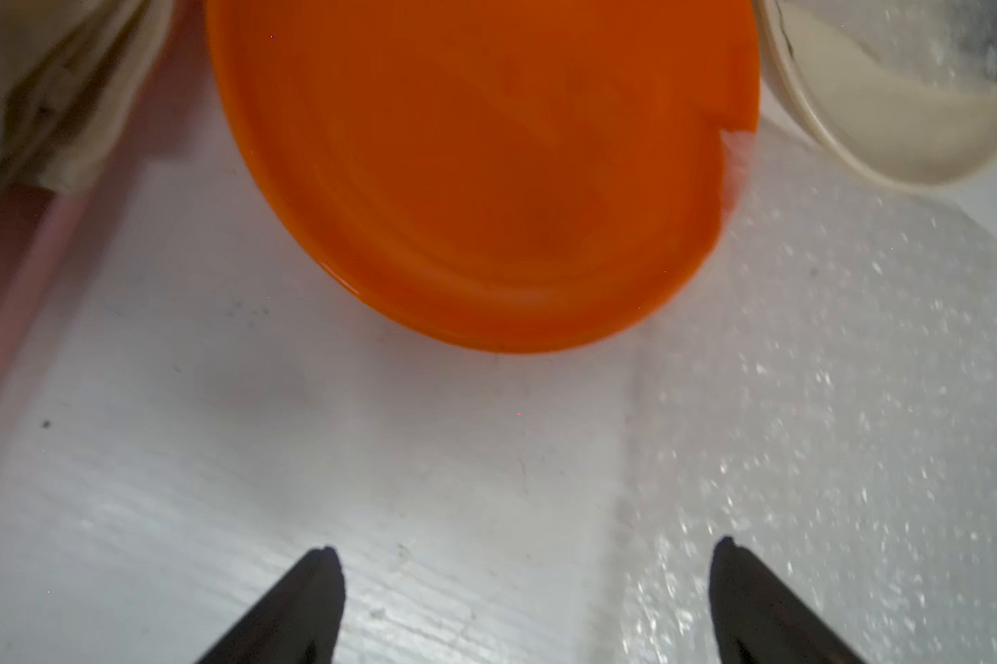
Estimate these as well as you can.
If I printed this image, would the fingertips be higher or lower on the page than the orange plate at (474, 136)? Lower
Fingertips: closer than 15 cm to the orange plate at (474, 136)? Yes
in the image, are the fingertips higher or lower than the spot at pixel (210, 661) Higher
